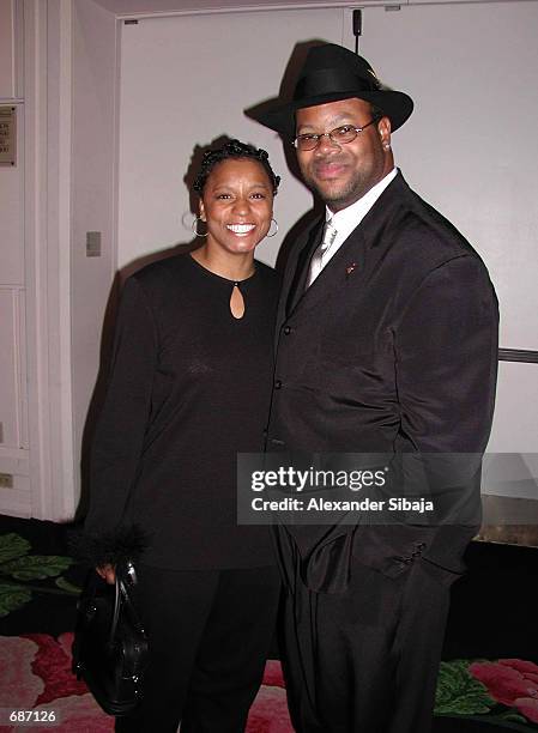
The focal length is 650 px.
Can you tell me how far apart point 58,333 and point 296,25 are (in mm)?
1632

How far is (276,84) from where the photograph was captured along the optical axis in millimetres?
2771

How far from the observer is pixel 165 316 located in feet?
4.33

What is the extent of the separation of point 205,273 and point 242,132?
1.66 m

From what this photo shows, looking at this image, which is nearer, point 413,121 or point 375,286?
point 375,286

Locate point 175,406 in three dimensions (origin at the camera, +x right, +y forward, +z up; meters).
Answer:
(-0.19, 1.34, -0.08)

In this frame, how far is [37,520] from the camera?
2990 mm

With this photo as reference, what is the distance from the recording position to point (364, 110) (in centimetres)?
131

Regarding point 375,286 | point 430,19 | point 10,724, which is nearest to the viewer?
point 375,286

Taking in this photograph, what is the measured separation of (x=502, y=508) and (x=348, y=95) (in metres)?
2.19

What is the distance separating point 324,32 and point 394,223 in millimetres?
1810

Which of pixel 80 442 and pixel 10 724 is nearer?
pixel 10 724

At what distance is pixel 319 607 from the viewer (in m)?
1.30

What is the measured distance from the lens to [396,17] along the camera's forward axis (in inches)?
104

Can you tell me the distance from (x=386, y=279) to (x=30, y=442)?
7.25ft

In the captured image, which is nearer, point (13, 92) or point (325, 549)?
point (325, 549)

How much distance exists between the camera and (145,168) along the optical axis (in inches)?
116

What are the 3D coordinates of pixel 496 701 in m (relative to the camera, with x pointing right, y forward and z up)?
(0.67, 1.93, -0.99)

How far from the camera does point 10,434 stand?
9.77ft

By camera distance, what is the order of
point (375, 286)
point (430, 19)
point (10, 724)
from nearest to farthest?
point (375, 286), point (10, 724), point (430, 19)

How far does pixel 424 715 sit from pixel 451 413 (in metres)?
0.66

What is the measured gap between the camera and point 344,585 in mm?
1248

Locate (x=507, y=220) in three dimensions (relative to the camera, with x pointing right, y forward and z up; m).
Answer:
(0.99, 2.72, 0.61)
